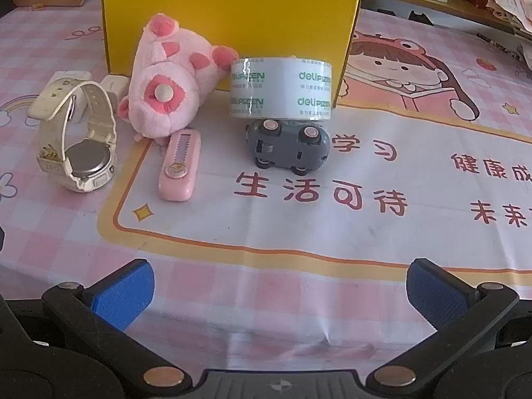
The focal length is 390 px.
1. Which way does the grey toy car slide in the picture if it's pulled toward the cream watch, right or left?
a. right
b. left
b
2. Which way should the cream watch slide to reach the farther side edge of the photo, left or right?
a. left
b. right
b
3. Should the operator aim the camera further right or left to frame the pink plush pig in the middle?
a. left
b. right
a
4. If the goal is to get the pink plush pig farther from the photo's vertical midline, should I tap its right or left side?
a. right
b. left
a
